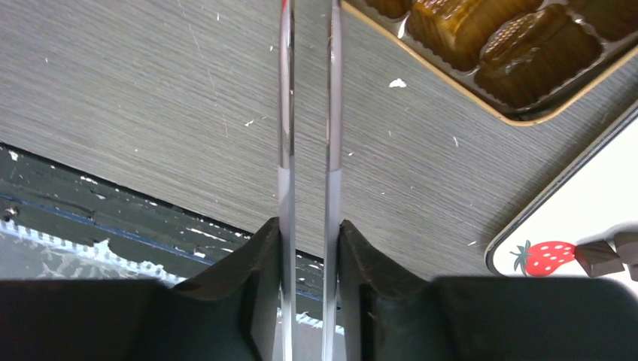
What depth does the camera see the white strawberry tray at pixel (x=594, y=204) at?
around 26.4 centimetres
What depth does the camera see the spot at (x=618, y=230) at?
around 28.2 centimetres
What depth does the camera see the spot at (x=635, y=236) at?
around 27.6 centimetres
